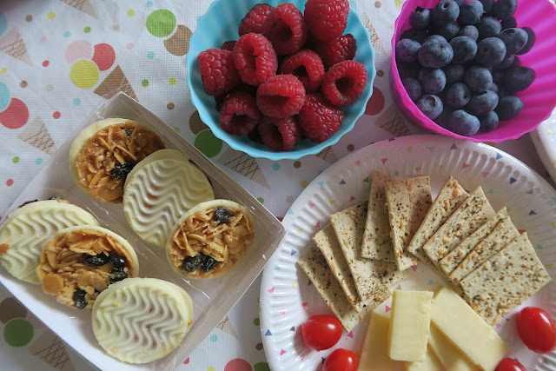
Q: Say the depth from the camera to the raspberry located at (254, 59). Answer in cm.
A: 26.6
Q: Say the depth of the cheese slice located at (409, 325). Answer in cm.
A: 29.7
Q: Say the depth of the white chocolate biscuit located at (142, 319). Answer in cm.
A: 28.7
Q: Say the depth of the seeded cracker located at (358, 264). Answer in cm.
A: 31.1
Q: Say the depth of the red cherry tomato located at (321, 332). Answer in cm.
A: 29.7
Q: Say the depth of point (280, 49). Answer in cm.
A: 27.5
